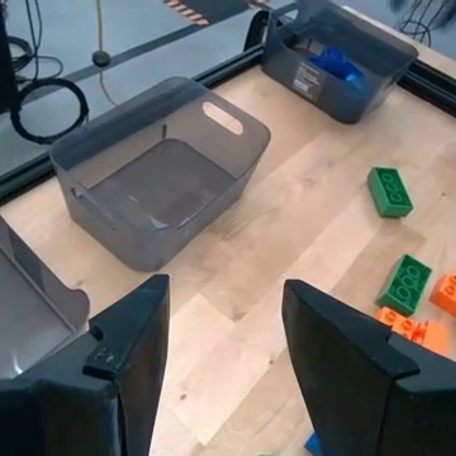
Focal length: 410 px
(1) Align with the orange block at <450, 297>: left or right?
Solution: Right.
(2) Tell the distance of the fingers tips to the green block at <392, 198>.
Solution: 44.3 centimeters.
(3) How far past the fingertips, in the pointing direction, is the orange block at <450, 297>?
Solution: 27.3 centimeters.
